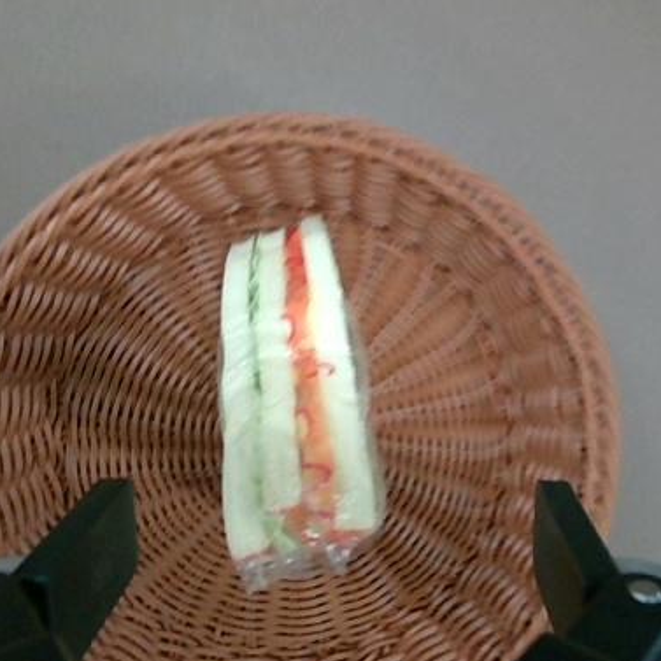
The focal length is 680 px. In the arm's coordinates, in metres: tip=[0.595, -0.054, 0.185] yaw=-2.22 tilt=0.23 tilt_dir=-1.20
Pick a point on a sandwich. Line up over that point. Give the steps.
Sandwich: pixel (297, 398)
Where the gripper would land: (329, 434)
Offset right in the image ≈ -0.011 m
Offset up in the image ≈ 0.012 m
Image right, in the arm's axes = (cos(yaw), sin(yaw)) = (cos(-2.22), sin(-2.22)) = (-0.605, -0.797)
Image up, in the arm's axes = (-sin(yaw), cos(yaw)) = (0.797, -0.605)
Move = offset right * image right + offset up * image up = -0.011 * (-0.605, -0.797) + 0.012 * (0.797, -0.605) = (0.016, 0.002) m
Goal = tip + move = (0.595, -0.054) + (0.016, 0.002) = (0.611, -0.052) m
Length of the move = sqrt(0.016^2 + 0.002^2) = 0.016 m
Already lined up (within 0.02 m)? 0.016 < 0.02, so yes
